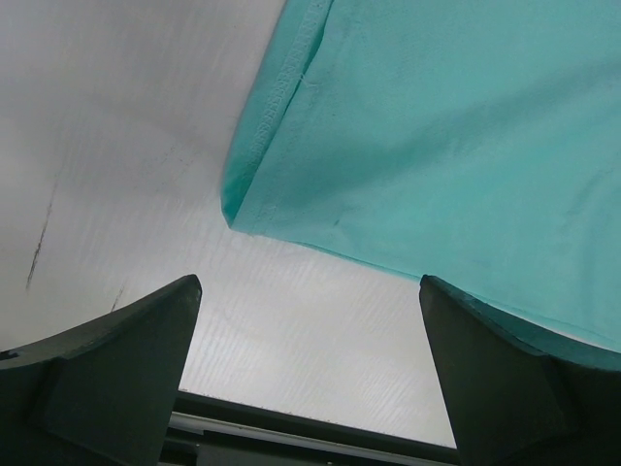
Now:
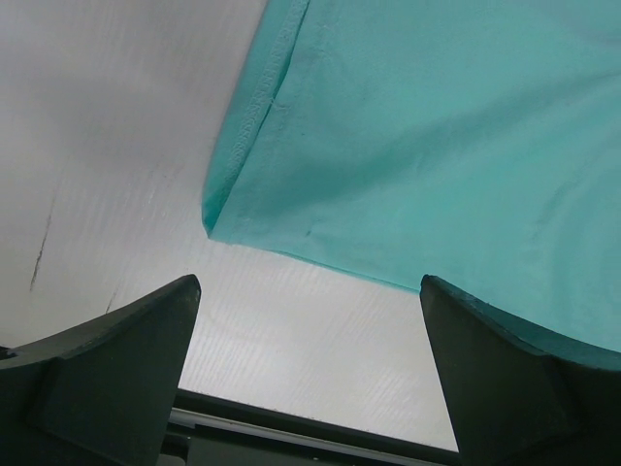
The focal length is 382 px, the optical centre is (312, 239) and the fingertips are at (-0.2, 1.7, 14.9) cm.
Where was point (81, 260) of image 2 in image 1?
[85, 254]
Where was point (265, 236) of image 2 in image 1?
[290, 226]
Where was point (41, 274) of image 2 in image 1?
[39, 270]
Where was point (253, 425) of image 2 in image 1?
[264, 430]
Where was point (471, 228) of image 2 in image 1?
[501, 219]
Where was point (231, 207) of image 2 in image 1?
[255, 193]
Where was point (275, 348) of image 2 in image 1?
[291, 347]
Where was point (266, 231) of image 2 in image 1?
[291, 221]
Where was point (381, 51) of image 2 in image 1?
[420, 25]
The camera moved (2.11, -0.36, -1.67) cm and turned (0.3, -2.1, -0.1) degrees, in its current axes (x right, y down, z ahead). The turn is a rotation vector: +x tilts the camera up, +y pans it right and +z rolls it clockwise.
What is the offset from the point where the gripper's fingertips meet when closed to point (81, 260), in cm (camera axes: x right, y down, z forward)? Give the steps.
Match in image 1: (85, 254)
Lens distortion: small
Without the rotation = (85, 254) rotated by (-0.3, 2.1, 0.1) degrees = (103, 255)
Disparity in x = 103 - 81 = 22 px
Pixels from centre = 103 - 312 = -209 px
Depth = (focal length * move right - pixels from centre * move ahead) / disparity = (382 * 2.11 - (-209) * (-1.67)) / 22 = (806.02 - 349.03) / 22 = 456.99 / 22 = 20.8 cm
Right of the camera = (x - centre x) * depth / focal length = (81 - 312) * 20.8 / 382 = -12.6 cm
Down from the camera = (y - centre y) * depth / focal length = (260 - 239) * 20.8 / 382 = 1.1 cm
From the fingertips = (right, down, depth) - fingertips = (-12.6, 1.1, 20.8) - (-0.2, 1.7, 14.9) = (-12.4, -0.6, 5.9) cm
Between the fingers? no
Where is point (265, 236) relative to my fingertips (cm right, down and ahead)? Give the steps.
Match in image 1: (290, 226)
Lens distortion: small
Without the rotation = (290, 226) rotated by (-0.3, 2.1, 0.1) degrees = (304, 228)
Disparity in x = 304 - 265 = 39 px
Pixels from centre = 304 - 312 = -8 px
Depth = (focal length * move right - pixels from centre * move ahead) / disparity = (382 * 2.11 - (-8) * (-1.67)) / 39 = (806.02 - 13.36) / 39 = 792.66 / 39 = 20.3 cm
Right of the camera = (x - centre x) * depth / focal length = (265 - 312) * 20.3 / 382 = -2.5 cm
Down from the camera = (y - centre y) * depth / focal length = (236 - 239) * 20.3 / 382 = -0.2 cm
From the fingertips = (right, down, depth) - fingertips = (-2.5, -0.2, 20.3) - (-0.2, 1.7, 14.9) = (-2.3, -1.9, 5.4) cm
Between the fingers? no
